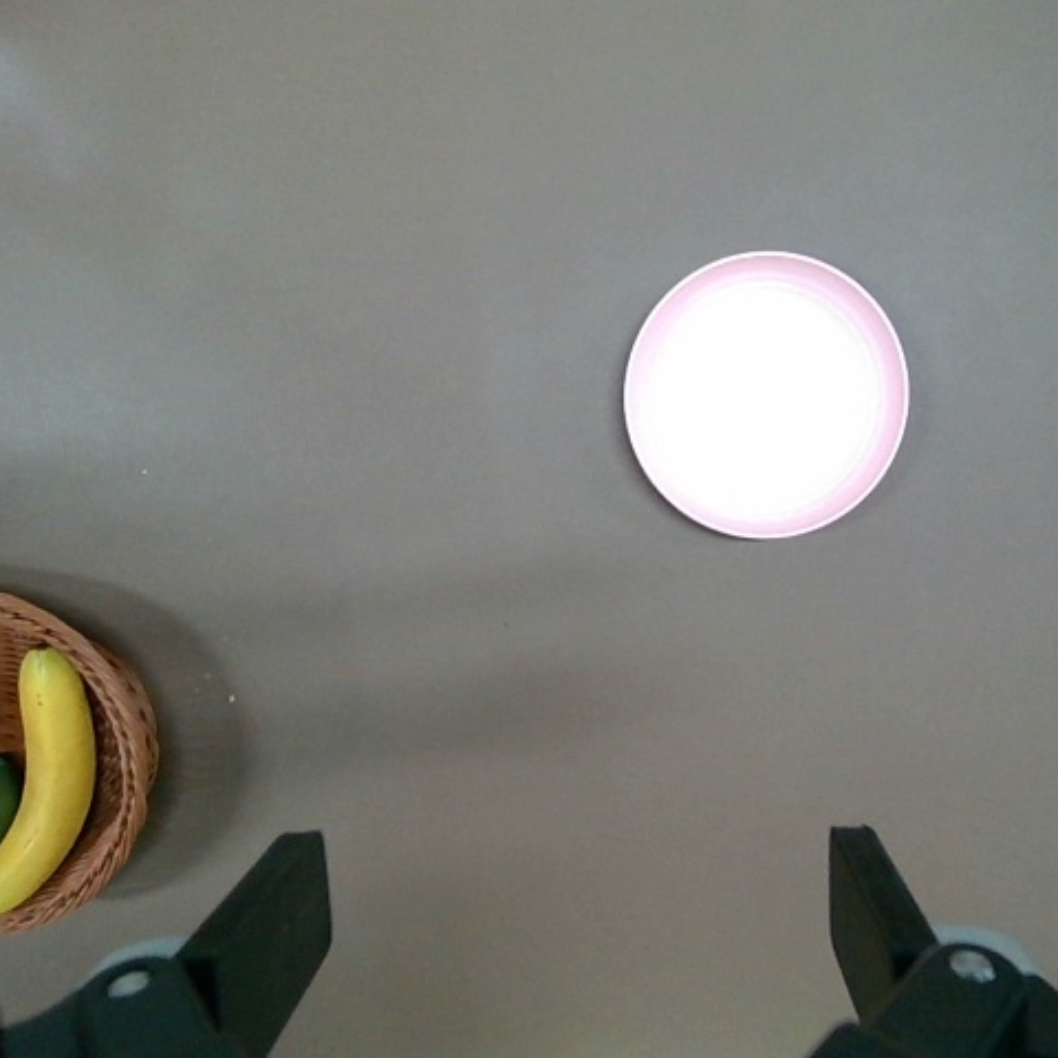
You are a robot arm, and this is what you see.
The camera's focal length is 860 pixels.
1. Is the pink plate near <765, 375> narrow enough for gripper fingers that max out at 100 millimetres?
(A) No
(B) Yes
A
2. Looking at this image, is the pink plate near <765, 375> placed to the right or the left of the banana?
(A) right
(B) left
A
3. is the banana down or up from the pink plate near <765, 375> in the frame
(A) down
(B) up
A
